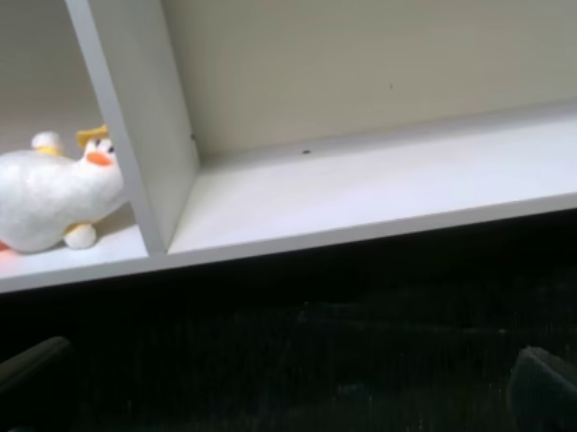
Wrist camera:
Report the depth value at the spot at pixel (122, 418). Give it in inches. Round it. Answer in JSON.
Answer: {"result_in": 12}
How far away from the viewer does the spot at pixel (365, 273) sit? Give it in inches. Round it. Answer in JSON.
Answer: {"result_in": 16}
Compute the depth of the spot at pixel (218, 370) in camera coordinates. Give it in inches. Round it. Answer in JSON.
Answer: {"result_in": 13}
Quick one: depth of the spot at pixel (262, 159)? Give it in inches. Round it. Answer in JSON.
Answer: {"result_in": 18}
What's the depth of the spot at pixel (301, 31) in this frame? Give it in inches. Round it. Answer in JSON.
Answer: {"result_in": 17}
